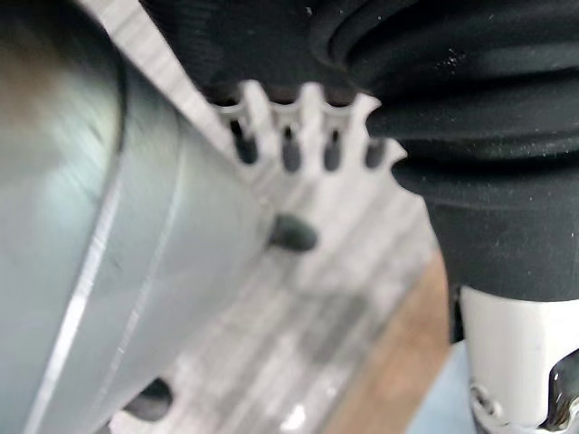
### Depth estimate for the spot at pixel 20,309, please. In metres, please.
0.079 m

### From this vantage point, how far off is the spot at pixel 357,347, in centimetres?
56.7 cm

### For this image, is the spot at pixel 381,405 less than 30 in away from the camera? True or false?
true

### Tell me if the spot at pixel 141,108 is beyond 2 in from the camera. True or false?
true

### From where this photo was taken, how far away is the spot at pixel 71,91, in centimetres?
8.5 cm

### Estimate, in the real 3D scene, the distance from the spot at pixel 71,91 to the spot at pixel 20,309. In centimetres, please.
6.7 cm

